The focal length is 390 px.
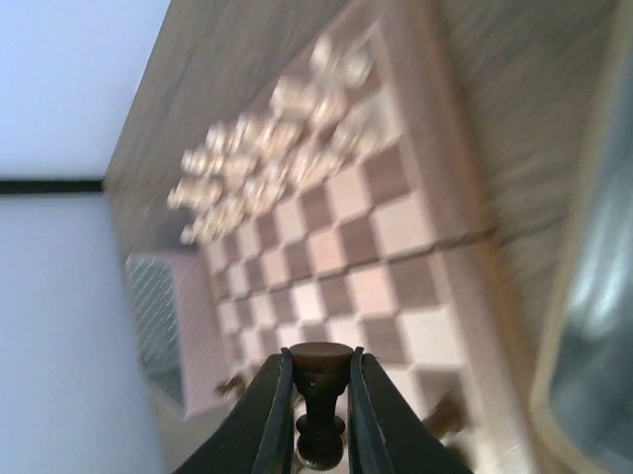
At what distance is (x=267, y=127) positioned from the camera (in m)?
0.24

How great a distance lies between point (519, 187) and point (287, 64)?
0.662ft

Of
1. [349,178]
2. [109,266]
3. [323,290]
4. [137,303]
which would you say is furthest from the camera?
[109,266]

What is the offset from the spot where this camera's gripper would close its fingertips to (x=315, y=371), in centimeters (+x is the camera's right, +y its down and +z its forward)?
(-0.1, -0.3, -0.6)

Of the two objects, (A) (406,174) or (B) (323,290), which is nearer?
(A) (406,174)

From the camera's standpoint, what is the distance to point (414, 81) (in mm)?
188

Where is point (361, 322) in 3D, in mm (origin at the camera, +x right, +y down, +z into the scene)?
(28, 52, 234)

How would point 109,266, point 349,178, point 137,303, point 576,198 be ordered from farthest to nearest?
1. point 109,266
2. point 137,303
3. point 349,178
4. point 576,198

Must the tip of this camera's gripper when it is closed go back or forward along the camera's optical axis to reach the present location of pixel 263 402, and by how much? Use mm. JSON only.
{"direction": "back", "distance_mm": 29}

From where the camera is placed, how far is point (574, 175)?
0.535 feet

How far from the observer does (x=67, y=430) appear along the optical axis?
2.174 ft

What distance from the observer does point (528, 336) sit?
7.23 inches

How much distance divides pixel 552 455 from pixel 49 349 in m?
0.79

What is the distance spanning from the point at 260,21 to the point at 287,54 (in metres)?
0.05

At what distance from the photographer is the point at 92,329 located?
0.74 meters

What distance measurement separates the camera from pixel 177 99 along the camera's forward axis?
468 mm

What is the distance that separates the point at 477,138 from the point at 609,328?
4.02 inches

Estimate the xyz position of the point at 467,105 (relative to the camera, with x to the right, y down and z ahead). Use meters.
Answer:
(0.078, -0.067, 0.195)

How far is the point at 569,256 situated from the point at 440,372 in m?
0.08

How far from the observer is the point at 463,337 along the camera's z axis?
0.599 feet

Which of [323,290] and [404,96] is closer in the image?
[404,96]

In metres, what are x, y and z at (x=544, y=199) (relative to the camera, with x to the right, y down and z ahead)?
(0.104, -0.017, 0.173)

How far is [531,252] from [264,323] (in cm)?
20.9

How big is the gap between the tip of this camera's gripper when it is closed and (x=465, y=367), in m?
0.12

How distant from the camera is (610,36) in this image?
149 mm

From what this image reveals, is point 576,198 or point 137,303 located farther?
point 137,303

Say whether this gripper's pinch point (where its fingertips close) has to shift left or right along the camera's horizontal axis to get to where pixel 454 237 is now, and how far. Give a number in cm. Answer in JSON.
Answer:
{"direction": "right", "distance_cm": 6.4}
